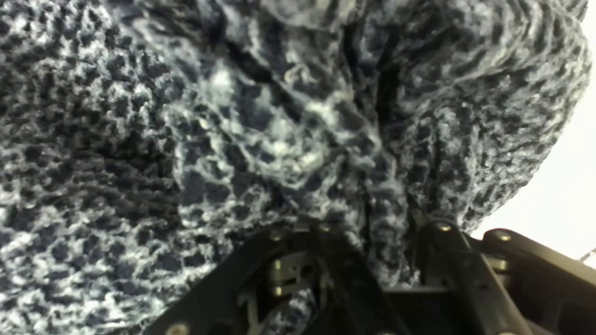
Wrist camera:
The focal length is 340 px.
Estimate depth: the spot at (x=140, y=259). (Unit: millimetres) Roughly 152 mm from the viewpoint.
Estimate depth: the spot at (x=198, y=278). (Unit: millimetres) Roughly 150 mm from the viewpoint.
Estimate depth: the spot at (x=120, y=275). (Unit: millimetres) Roughly 152 mm from the viewpoint.
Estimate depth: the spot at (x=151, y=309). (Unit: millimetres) Roughly 157 mm from the viewpoint.
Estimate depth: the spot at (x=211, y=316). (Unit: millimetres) Roughly 83 mm from the viewpoint.
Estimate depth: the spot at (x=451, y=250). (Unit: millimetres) Roughly 103 mm from the viewpoint.
